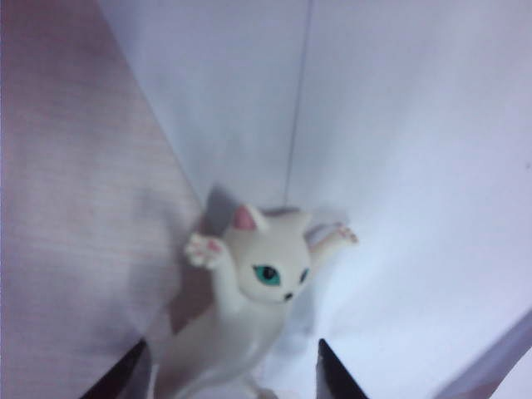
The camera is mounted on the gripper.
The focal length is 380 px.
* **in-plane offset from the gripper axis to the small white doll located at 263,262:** Right by 0.008 meters and up by 0.033 meters.
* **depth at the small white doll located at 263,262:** 0.072 meters.
